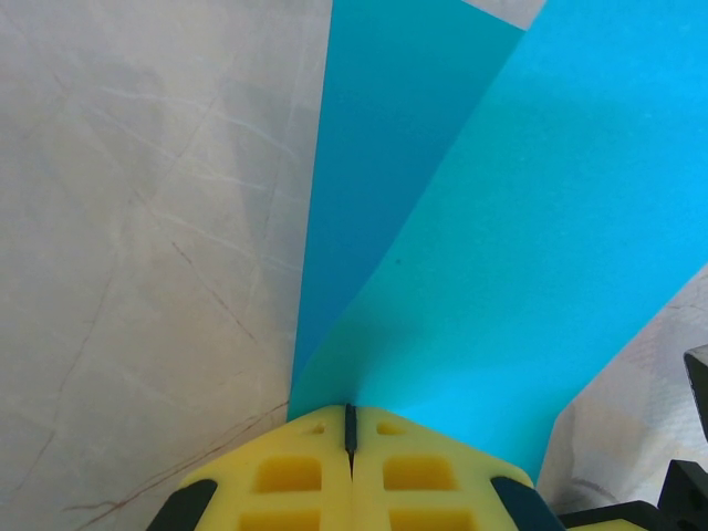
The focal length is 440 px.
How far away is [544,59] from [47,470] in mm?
119

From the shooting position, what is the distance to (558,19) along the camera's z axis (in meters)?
0.092

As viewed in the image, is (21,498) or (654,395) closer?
(21,498)

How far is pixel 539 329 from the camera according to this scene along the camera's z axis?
121 millimetres

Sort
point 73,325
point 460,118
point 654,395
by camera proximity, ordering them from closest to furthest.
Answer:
1. point 73,325
2. point 460,118
3. point 654,395

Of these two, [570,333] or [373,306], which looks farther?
[570,333]

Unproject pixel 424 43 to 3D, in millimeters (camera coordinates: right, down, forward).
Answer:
(14, -41, 79)

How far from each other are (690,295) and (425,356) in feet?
0.519

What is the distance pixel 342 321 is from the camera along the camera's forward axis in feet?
0.281

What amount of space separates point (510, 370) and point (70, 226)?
4.25 inches

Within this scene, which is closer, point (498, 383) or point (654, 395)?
point (498, 383)

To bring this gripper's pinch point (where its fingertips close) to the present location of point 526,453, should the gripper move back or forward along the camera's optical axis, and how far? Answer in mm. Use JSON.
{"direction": "forward", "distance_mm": 46}

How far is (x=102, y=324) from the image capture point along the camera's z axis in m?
0.064

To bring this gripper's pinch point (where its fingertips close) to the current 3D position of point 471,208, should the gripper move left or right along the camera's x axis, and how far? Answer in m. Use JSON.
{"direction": "right", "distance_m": 0.026}

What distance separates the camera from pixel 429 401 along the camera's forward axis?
10.5 cm

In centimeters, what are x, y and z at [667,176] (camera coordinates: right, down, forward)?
(9.3, -2.6, 12.5)

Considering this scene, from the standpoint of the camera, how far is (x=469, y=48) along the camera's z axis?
0.084m

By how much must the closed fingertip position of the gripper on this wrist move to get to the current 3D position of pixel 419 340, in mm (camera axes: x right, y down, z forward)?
(15, -19, 4)

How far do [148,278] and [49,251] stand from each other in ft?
0.043

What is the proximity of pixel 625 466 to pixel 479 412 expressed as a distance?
128 millimetres

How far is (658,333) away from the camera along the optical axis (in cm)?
17.7

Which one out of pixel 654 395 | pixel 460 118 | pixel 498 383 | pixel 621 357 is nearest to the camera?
pixel 460 118

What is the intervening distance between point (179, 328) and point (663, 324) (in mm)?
192

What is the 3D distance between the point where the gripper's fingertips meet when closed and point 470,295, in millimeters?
41

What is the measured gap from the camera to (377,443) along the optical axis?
0.238 feet

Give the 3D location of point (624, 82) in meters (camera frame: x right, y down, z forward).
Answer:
(0.066, -0.044, 0.103)

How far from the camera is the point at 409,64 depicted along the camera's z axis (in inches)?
3.10
